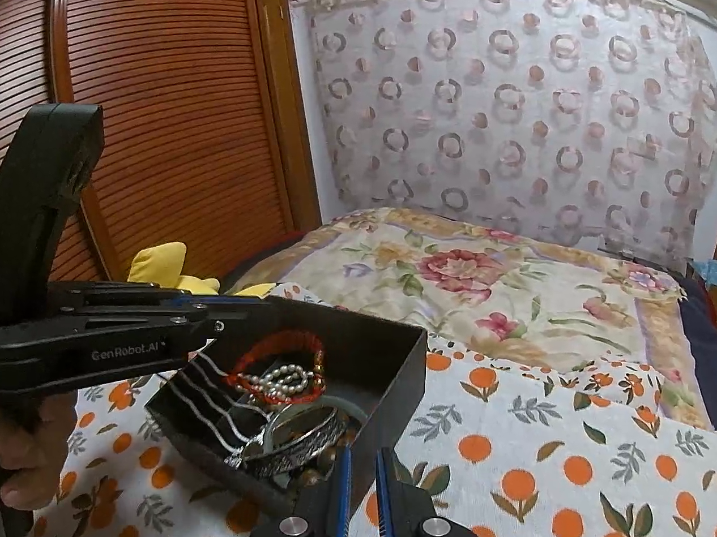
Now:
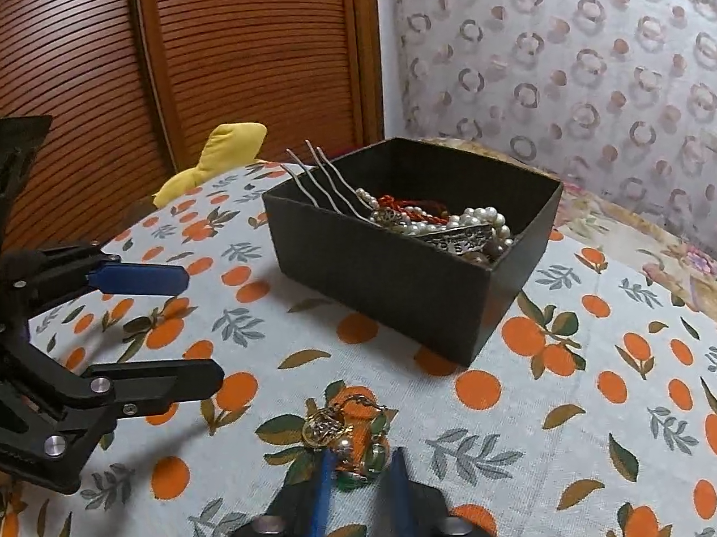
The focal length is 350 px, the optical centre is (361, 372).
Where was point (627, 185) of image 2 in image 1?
[562, 214]
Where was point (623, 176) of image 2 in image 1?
[558, 206]
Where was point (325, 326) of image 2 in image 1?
[217, 516]
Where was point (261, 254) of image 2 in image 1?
hidden
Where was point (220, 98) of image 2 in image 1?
[147, 207]
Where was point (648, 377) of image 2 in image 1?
[528, 519]
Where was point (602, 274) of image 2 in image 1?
[490, 399]
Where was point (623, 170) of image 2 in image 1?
[557, 199]
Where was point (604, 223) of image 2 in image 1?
[540, 267]
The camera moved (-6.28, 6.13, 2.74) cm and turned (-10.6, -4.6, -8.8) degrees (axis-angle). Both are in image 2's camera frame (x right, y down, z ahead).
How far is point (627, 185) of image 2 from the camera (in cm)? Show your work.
In image 1: (562, 214)
Lens distortion: too large to triangulate
Depth ≈ 122.8 cm
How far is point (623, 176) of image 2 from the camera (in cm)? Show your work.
In image 1: (558, 206)
Lens distortion: too large to triangulate
Depth ≈ 121.0 cm
